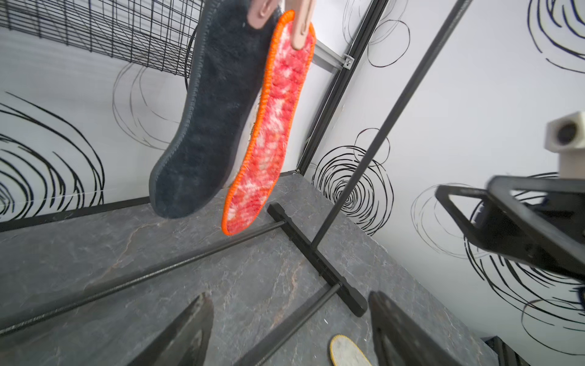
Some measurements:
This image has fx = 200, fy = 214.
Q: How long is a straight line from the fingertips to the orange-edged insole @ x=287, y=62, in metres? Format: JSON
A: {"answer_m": 0.161}
